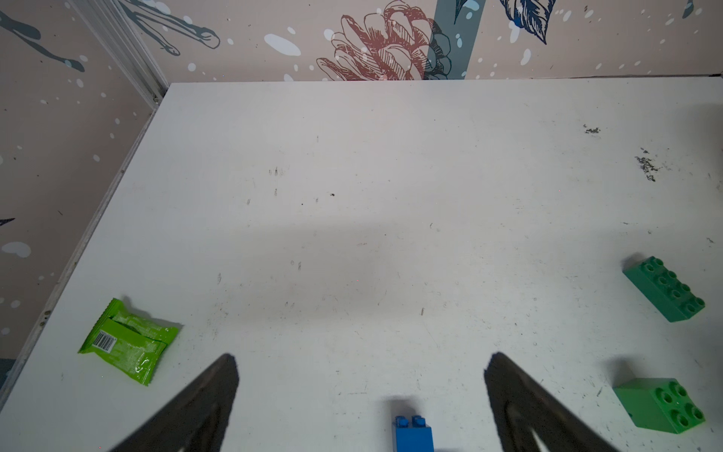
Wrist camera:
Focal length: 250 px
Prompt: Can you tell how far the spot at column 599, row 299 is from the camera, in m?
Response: 0.306 meters

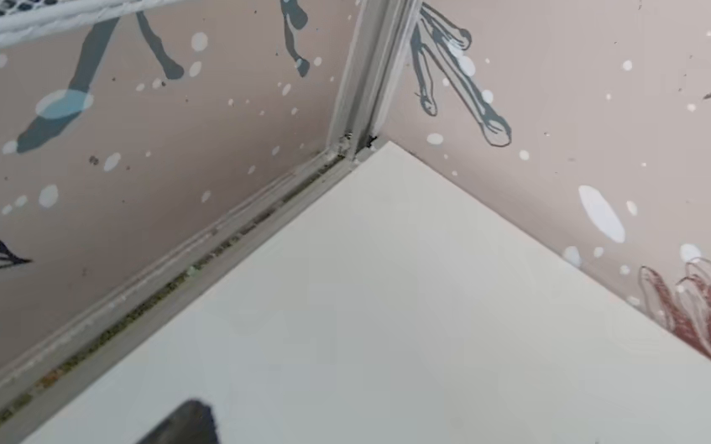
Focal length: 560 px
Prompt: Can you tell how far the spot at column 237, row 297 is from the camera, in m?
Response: 0.458 meters

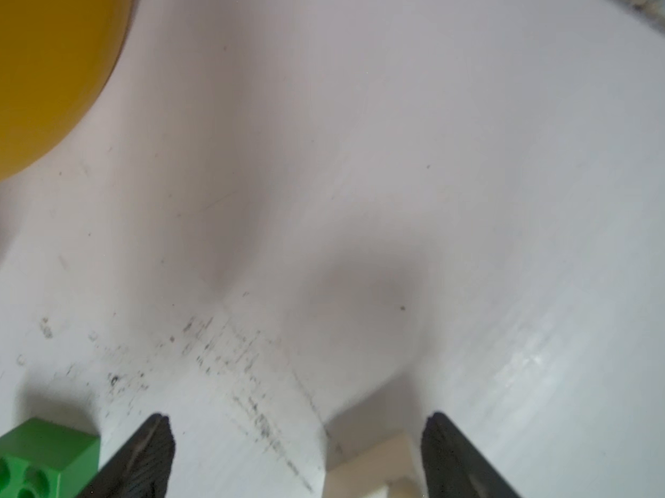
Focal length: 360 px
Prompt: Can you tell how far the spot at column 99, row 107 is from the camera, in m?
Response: 0.122 meters

